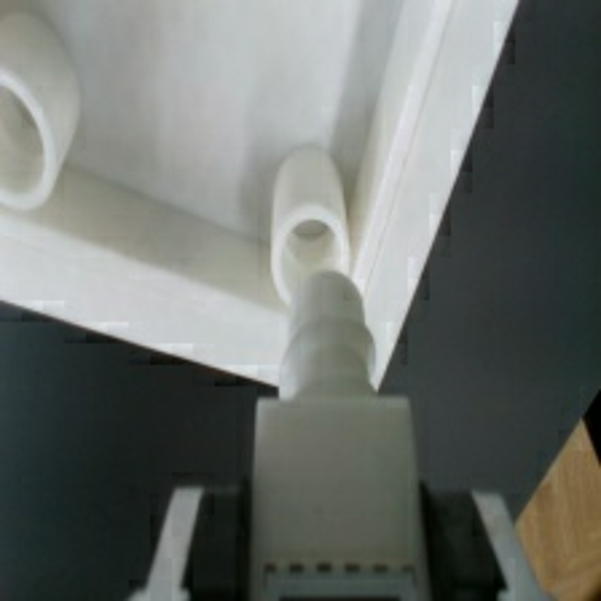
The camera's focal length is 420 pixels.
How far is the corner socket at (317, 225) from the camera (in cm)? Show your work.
Actual span ≈ 3.0 cm
Opposite edges: (272, 225), (347, 225)
Span in pixels = 347 − 272 = 75 px
Depth = focal length × actual span ÷ span in pixels = 420 × 3.0 ÷ 75 = 16.8 cm
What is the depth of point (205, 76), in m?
0.172
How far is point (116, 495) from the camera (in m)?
0.274
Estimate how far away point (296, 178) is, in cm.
17.6
